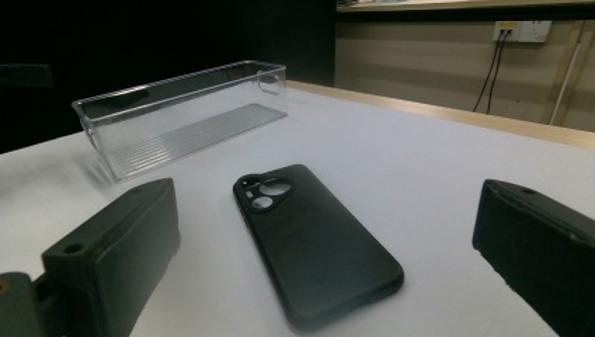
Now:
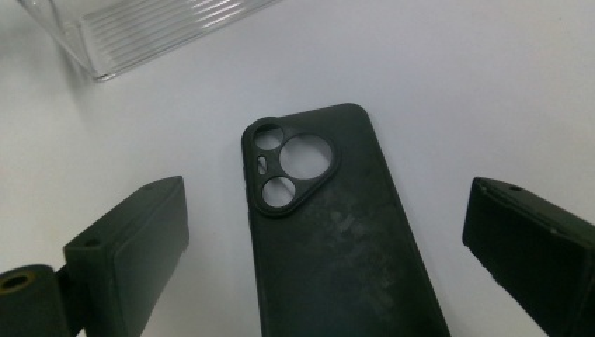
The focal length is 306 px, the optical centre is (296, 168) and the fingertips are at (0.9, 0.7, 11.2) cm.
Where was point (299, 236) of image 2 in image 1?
[280, 221]
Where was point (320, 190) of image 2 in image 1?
[287, 198]
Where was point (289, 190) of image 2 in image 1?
[268, 202]
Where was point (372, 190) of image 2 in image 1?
[319, 196]
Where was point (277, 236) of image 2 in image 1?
[265, 221]
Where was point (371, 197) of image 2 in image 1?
[319, 199]
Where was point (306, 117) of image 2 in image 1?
[272, 172]
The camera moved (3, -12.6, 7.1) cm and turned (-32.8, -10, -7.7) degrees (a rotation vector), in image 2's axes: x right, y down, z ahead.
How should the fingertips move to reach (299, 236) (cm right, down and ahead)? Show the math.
In image 1: (280, 221)
Lens distortion: small
Corrected for the turn = (280, 221) rotated by (32.8, 10, 7.7) degrees = (341, 39)
Disparity in y = 39 - 236 = -197 px
Pixels from centre = 39 - 168 = -129 px
Depth = (focal length * move down - pixels from centre * move ahead) / disparity = (306 * (-12.6) - (-129) * 7.1) / (-197) = (-3855.6 - (-915.9)) / (-197) = -2939.7 / (-197) = 14.9 cm
Right of the camera = (x - centre x) * depth / focal length = (299 - 296) * 14.9 / 306 = 0.1 cm
Down from the camera = (y - centre y) * depth / focal length = (236 - 168) * 14.9 / 306 = 3.3 cm
From the fingertips = (right, down, depth) - fingertips = (0.1, 3.3, 14.9) - (0.9, 0.7, 11.2) = (-0.8, 2.6, 3.7) cm
Would the fingertips close on that exact spot? no
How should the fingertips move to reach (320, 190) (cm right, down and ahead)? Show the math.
In image 1: (287, 198)
Lens distortion: small
Corrected for the turn = (287, 198) rotated by (32.8, 10, 7.7) degrees = (353, 12)
Disparity in y = 12 - 190 = -178 px
Pixels from centre = 12 - 168 = -156 px
Depth = (focal length * move down - pixels from centre * move ahead) / disparity = (306 * (-12.6) - (-156) * 7.1) / (-178) = (-3855.6 - (-1107.6)) / (-178) = -2748 / (-178) = 15.4 cm
Right of the camera = (x - centre x) * depth / focal length = (320 - 296) * 15.4 / 306 = 1.2 cm
Down from the camera = (y - centre y) * depth / focal length = (190 - 168) * 15.4 / 306 = 1.1 cm
From the fingertips = (right, down, depth) - fingertips = (1.2, 1.1, 15.4) - (0.9, 0.7, 11.2) = (0.3, 0.4, 4.2) cm
Would the fingertips close on that exact spot? no
